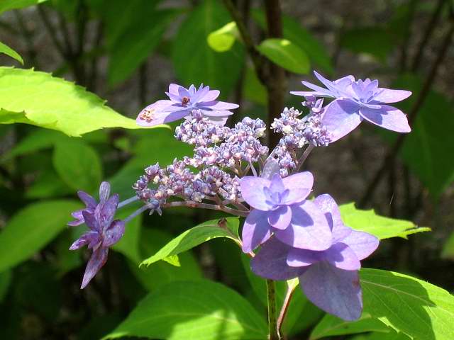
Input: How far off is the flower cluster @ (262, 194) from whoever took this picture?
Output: approx. 30.4 centimetres
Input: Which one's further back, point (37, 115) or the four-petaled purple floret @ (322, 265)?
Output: point (37, 115)
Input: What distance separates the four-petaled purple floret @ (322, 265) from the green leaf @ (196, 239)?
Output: approx. 5.0 centimetres
